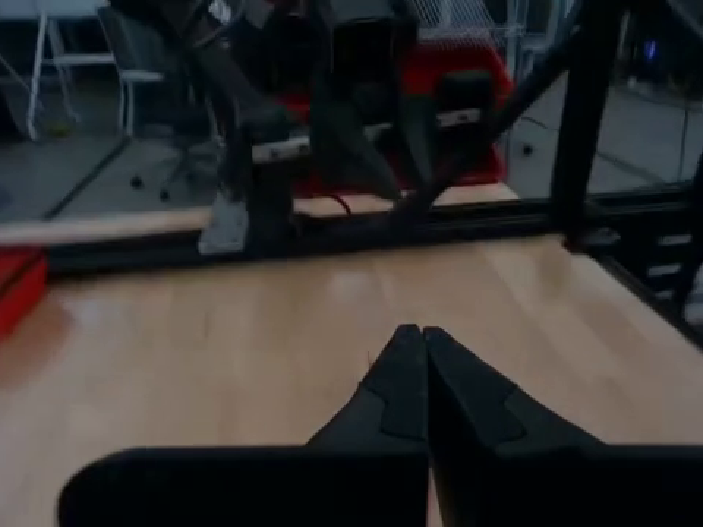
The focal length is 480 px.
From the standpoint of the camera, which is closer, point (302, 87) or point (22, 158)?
point (302, 87)

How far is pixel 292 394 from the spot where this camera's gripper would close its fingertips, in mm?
276

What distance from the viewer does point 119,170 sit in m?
3.313

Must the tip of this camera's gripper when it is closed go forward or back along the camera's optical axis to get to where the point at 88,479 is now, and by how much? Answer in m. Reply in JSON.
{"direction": "back", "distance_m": 0.072}

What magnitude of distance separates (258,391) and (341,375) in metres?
0.065

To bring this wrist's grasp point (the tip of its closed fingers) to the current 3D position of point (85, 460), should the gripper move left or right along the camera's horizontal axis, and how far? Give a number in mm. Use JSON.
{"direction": "left", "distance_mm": 195}

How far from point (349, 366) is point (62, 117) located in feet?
16.018

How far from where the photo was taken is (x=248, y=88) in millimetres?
436

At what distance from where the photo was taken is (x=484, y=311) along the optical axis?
443mm

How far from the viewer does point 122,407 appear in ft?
1.197

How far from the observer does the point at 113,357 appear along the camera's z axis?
1.373 ft

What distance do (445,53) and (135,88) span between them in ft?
5.753

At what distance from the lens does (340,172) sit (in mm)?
323

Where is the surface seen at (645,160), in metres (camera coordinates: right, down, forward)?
(1.964, -0.692, 3.027)

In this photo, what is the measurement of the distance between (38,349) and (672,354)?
54.6 centimetres

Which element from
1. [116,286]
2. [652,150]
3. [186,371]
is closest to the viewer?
[186,371]

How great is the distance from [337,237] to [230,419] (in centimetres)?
25.9

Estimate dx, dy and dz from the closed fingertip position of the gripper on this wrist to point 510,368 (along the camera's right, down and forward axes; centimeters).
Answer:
(11.0, 6.4, 26.3)

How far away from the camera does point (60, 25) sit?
13.311ft

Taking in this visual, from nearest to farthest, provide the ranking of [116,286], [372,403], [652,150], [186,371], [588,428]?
[372,403] → [588,428] → [186,371] → [116,286] → [652,150]

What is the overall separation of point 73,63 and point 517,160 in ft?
12.402

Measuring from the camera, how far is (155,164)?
3.374 metres

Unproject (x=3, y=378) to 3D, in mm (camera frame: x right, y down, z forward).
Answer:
(-284, 94, 403)

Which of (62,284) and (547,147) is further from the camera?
(547,147)

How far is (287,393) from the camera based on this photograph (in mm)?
367

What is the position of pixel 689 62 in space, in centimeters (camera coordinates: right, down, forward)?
(39.8, -23.8, 52.9)
